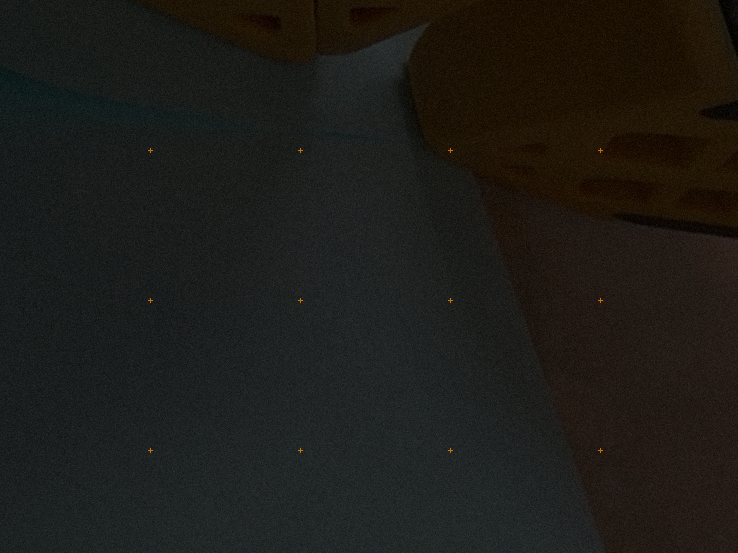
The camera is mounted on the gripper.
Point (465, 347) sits 9.7 cm from the camera.
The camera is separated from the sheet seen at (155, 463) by 6.1 cm.
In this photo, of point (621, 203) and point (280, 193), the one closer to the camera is point (280, 193).
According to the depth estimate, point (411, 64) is 10.4 cm from the camera.
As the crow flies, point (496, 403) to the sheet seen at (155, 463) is 5.0 cm.
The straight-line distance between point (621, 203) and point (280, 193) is 5.6 cm.
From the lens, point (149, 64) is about 7.4 cm away.
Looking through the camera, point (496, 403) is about 9.8 cm away.
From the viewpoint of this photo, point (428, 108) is 10.1 cm away.
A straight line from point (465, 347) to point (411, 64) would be 3.9 cm long.
